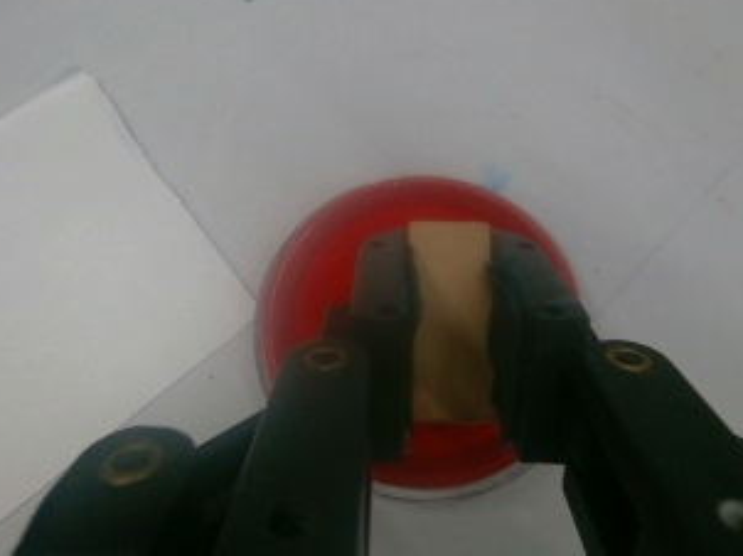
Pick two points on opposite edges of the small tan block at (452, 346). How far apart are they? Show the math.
Real size ≈ 3.7 cm
Edges: (448, 223), (456, 425)
Apparent size = √((456 - 448)² + (425 - 223)²) = 202 px
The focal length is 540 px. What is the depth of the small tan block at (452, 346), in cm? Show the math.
Distance = focal length · real size / apparent size = 540 · 3.7 / 202 = 9.9 cm
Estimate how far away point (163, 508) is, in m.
0.053
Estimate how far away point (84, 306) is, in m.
0.141
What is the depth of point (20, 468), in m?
0.125
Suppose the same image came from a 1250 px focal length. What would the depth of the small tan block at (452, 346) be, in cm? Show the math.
Distance = focal length · real size / apparent size = 1250 · 3.7 / 202 = 22.9 cm
